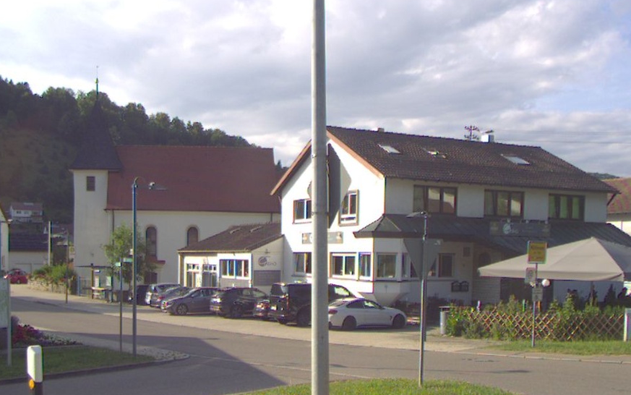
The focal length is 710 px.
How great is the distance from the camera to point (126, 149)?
229 feet

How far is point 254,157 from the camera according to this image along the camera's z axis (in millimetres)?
71674

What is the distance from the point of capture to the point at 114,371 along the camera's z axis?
16613 mm

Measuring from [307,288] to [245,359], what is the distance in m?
11.4

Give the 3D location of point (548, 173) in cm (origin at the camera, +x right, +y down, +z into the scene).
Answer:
(1301, -118, 4350)

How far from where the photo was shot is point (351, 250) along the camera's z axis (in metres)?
38.4

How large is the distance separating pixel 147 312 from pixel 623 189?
3605 cm

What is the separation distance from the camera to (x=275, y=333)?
1105 inches

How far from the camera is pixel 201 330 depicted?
28161mm

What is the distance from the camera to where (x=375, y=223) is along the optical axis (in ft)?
116

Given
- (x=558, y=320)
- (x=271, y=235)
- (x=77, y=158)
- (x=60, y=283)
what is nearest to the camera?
(x=558, y=320)

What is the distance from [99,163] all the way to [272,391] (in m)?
59.5

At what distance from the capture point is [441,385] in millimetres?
11648

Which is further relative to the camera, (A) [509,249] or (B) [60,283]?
(B) [60,283]

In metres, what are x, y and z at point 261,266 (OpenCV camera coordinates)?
(-3.40, 4.08, 43.81)

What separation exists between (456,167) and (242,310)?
1368cm

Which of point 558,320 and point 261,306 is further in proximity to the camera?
point 261,306

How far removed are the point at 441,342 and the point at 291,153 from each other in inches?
828

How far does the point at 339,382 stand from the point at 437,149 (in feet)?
99.4

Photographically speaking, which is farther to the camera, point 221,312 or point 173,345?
point 221,312

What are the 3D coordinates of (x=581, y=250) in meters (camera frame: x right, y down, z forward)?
(9.79, 2.00, 28.39)

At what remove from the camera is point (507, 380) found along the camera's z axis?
13717mm

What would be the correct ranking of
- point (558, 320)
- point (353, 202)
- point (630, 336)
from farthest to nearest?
point (353, 202) > point (558, 320) > point (630, 336)
